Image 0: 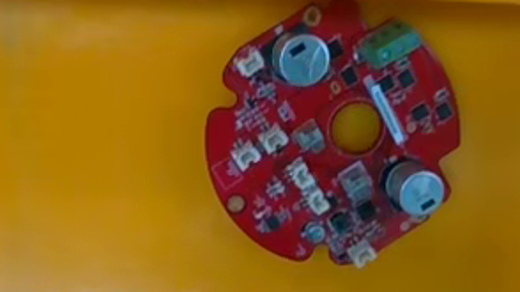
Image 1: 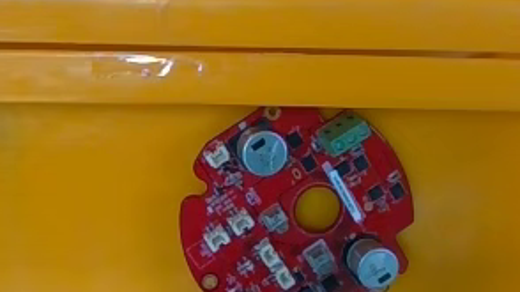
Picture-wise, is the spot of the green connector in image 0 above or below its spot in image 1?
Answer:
above
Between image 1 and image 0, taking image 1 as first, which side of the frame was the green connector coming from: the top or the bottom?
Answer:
the bottom
